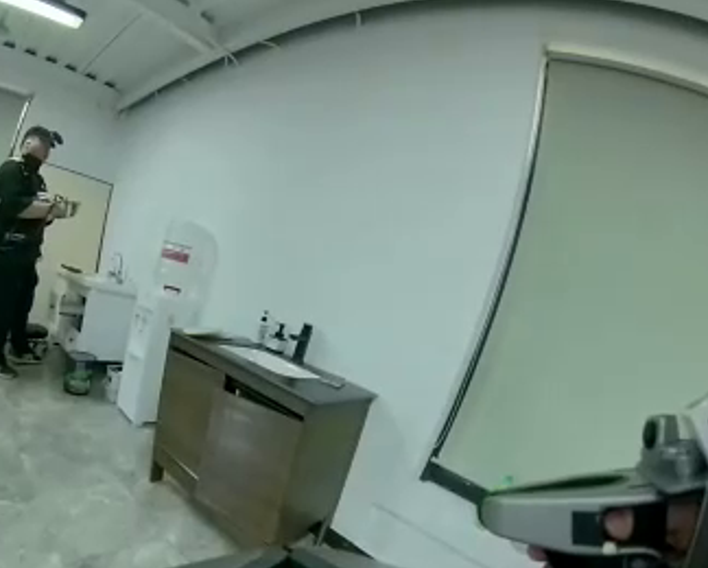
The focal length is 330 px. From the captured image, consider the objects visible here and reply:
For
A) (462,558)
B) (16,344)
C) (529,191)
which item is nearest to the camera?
(462,558)

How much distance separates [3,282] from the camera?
59.85 inches

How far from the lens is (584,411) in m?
1.136

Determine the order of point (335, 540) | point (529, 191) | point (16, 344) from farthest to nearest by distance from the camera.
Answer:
point (16, 344)
point (529, 191)
point (335, 540)

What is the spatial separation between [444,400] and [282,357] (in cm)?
73.1

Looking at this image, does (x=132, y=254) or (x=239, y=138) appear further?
(x=132, y=254)

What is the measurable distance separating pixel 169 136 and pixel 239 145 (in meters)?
1.112

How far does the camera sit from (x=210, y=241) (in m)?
2.010

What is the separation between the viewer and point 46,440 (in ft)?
3.629

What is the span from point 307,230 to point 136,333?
4.125ft

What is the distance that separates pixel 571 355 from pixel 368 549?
117.5 cm

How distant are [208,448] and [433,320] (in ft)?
3.262

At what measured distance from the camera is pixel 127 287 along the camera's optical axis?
2.207m

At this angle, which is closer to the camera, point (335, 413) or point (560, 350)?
point (335, 413)

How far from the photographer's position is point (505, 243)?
51.08 inches

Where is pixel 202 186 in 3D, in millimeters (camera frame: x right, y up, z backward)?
(-1037, 738, -2244)

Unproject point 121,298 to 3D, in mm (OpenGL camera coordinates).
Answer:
(-1737, -16, -2143)

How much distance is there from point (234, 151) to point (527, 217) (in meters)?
1.757

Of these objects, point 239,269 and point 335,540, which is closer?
point 335,540

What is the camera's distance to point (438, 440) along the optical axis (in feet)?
4.250

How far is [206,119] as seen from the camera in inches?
95.90

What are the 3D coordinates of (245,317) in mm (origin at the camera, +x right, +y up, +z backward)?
(-591, -171, -1754)

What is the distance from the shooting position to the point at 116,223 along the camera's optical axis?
114.29 inches
